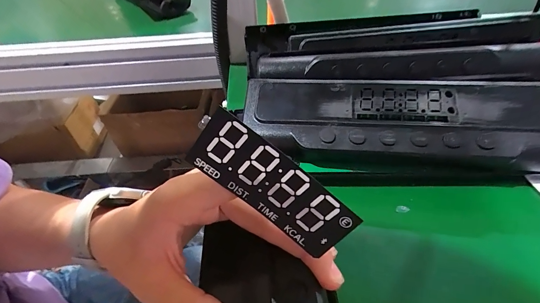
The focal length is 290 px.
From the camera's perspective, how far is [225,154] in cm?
12.6

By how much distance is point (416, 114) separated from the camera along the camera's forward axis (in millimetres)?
213

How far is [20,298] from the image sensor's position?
11.96 inches

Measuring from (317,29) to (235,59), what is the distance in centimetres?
13.2

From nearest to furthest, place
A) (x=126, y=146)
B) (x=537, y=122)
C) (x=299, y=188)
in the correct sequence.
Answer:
(x=299, y=188) < (x=537, y=122) < (x=126, y=146)

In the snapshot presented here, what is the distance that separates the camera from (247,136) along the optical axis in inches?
4.72

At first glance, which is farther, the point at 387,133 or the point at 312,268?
the point at 387,133

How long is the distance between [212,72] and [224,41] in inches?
3.77

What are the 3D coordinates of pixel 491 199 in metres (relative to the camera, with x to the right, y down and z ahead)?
(0.171, 0.037, 0.220)

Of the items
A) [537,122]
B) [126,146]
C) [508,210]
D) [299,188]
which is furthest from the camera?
[126,146]

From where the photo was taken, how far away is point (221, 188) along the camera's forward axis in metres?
0.131

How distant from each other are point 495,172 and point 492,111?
0.143 ft

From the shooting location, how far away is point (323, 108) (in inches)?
8.78

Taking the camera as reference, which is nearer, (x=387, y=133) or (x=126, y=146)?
(x=387, y=133)

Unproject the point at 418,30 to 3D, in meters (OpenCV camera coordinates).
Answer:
(0.142, -0.117, 0.273)

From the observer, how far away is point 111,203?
19.8 cm

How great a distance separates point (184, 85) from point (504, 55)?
42.5 cm

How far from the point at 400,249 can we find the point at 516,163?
0.340 ft

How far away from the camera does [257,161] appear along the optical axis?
4.87 inches

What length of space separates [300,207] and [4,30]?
155.1 cm

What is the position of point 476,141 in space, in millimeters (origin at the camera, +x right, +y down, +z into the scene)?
(143, -7, 198)

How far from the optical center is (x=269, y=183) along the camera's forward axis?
4.98 inches

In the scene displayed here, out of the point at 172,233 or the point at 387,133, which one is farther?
the point at 387,133
